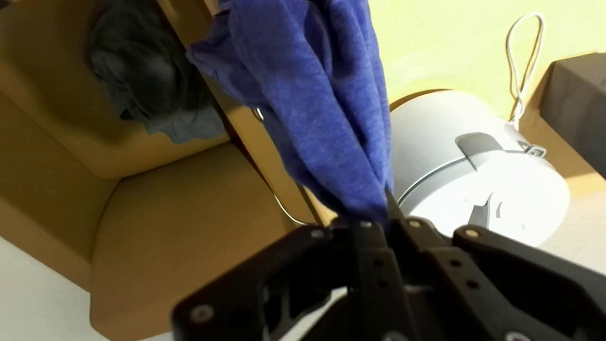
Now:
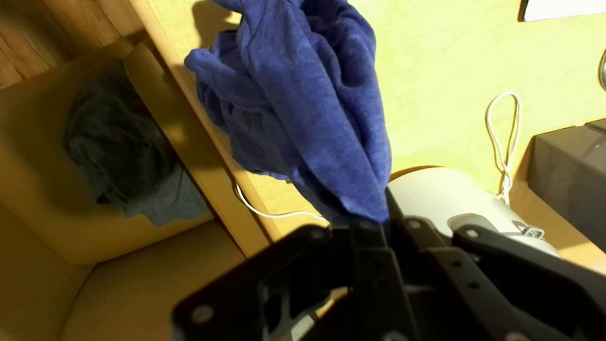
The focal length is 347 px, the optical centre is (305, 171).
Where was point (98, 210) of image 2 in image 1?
[122, 125]
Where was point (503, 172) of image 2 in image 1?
[517, 99]
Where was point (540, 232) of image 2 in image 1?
[543, 151]
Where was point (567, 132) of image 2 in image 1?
[588, 59]
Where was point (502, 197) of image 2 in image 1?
[512, 123]
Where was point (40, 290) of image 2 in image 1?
[75, 197]
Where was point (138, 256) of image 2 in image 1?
[160, 172]
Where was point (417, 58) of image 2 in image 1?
out of view
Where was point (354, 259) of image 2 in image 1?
on the gripper
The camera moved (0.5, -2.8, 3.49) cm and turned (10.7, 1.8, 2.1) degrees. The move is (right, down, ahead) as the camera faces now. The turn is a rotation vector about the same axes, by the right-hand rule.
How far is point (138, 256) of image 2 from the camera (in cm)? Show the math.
In image 1: (160, 172)
Lens distortion: small
Corrected for the turn = (160, 172) rotated by (-10.7, -1.8, -2.1) degrees = (145, 244)
Disparity in y = 244 − 256 = -12 px
Pixels from centre = 244 − 171 = 73 px
Depth = (focal length × move down − pixels from centre × move ahead) / disparity = (347 × (-2.8) − 73 × 3.49) / (-12) = (-971.6 − 254.77) / (-12) = -1226.37 / (-12) = 102.2 cm
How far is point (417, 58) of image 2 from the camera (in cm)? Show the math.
In image 1: out of view, so can't triangulate
Estimated depth ≈ 53.6 cm
